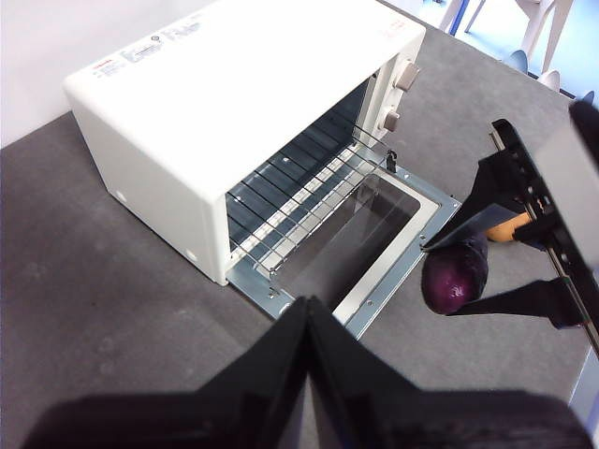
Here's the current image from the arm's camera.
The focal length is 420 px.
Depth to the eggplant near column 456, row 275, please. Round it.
~31cm

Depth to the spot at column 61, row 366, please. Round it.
~46cm

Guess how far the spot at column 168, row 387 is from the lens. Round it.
~46cm

